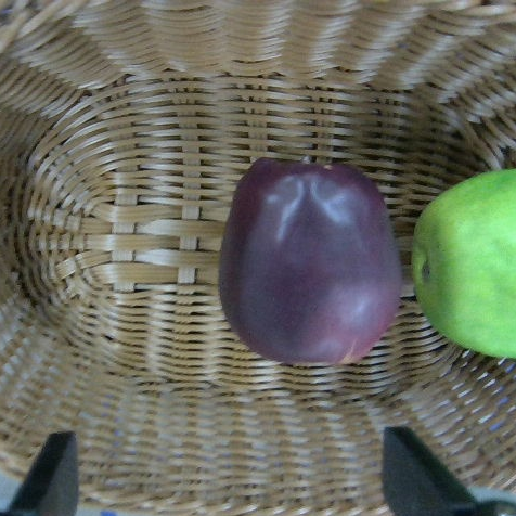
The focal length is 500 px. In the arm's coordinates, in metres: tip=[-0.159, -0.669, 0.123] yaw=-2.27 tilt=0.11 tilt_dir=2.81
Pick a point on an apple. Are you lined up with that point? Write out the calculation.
Apple: pixel (473, 249)
Where the gripper would land: (204, 327)
Offset right in the image ~ 0.102 m
Offset up in the image ~ 0.051 m
Image right, in the arm's axes = (cos(yaw), sin(yaw)) = (cos(-2.27), sin(-2.27)) = (-0.644, -0.765)
Image up, in the arm's axes = (-sin(yaw), cos(yaw)) = (0.765, -0.644)
Move = offset right * image right + offset up * image up = 0.102 * (-0.644, -0.765) + 0.051 * (0.765, -0.644) = (-0.027, -0.111) m
Target = tip + move = (-0.159, -0.669) + (-0.027, -0.111) = (-0.186, -0.780) m
Length of the move = sqrt((-0.027)**2 + (-0.111)**2) = 0.114 m
Lined up (within 0.02 m)? 0.114 >= 0.02, so no
